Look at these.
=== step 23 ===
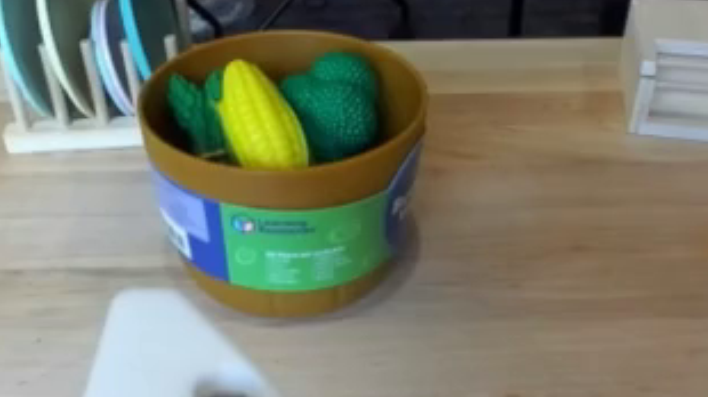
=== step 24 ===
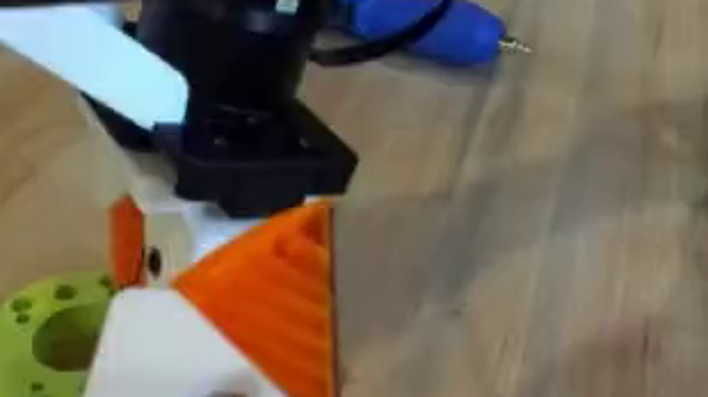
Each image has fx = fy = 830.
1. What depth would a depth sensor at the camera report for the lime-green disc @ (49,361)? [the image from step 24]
Depth: 14.0 in.
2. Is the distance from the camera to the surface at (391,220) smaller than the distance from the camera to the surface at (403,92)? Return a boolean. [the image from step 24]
true
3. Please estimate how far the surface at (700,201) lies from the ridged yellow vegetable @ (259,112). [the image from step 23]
Best guess: 10.7 in.
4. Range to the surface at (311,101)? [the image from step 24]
21.4 in.
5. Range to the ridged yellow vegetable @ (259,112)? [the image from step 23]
It's 15.0 in away.
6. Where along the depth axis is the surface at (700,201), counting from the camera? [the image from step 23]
19.3 in from the camera.
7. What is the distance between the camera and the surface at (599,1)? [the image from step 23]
110.5 in or so.
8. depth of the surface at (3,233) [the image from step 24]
Maybe 16.9 in.
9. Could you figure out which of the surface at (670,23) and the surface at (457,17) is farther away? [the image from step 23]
The farther one is the surface at (457,17).
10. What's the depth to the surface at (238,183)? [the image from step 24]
The depth is 9.6 in.
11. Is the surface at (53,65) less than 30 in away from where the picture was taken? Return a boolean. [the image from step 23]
true
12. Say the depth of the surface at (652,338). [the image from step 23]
The surface at (652,338) sits about 15.9 in away.
